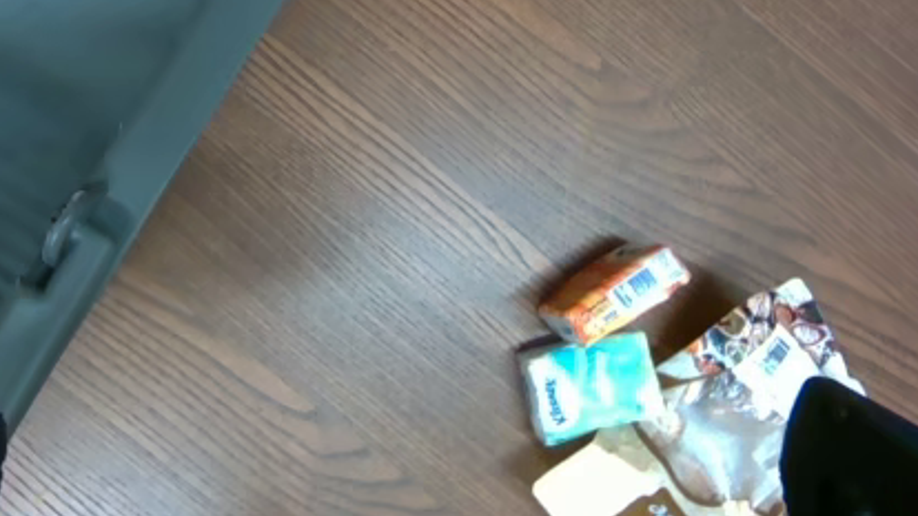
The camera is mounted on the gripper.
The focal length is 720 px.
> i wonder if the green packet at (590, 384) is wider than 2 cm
Yes
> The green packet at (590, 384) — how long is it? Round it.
8 cm
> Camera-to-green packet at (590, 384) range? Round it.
42 cm
